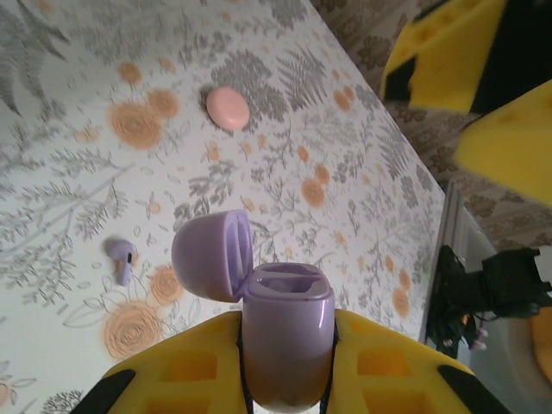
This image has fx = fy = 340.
The charging case near (286, 336) is how far from the camera?
(1) 3.0 centimetres
(2) 6.6 centimetres
2
The spot at pixel (87, 304) is how far from the camera?
(1) 36.9 centimetres
(2) 22.6 centimetres
(3) 13.8 centimetres
(4) 8.5 centimetres
2
The spot at pixel (342, 109) is how far from the camera?
(1) 55.4 centimetres
(2) 30.5 centimetres
(3) 100.3 centimetres
1
